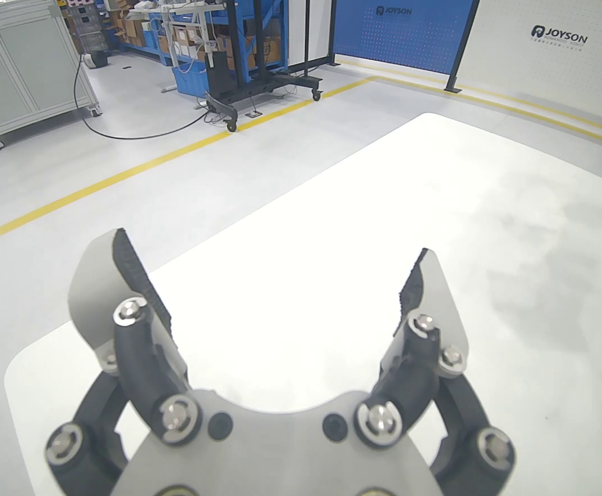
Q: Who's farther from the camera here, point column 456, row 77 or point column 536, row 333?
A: Point column 456, row 77.
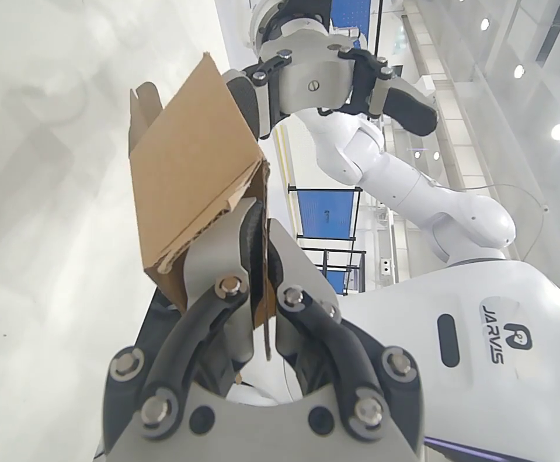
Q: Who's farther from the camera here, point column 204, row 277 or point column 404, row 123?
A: Point column 404, row 123.
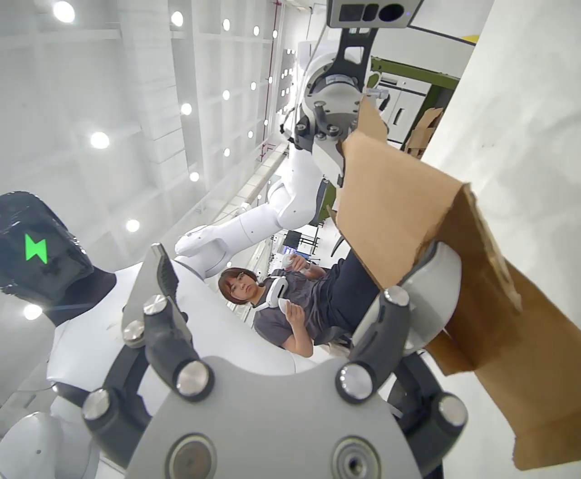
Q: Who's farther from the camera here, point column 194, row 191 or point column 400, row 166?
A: Point column 194, row 191.
